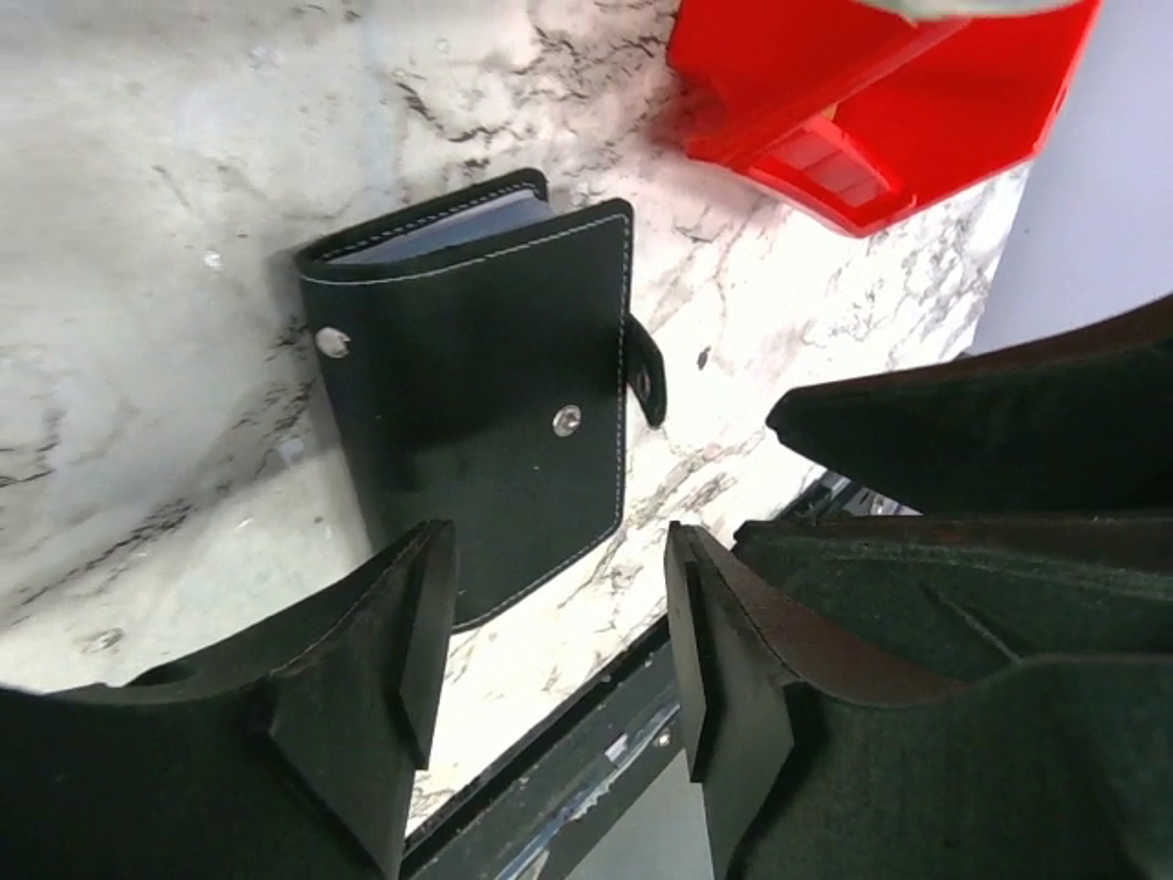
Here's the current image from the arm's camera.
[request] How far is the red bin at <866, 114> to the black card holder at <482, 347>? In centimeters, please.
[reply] 18.6 cm.
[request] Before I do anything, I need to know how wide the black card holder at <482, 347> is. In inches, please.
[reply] 3.2 in.
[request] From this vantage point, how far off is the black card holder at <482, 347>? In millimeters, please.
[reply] 156 mm.
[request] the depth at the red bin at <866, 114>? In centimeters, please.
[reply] 25.6 cm.
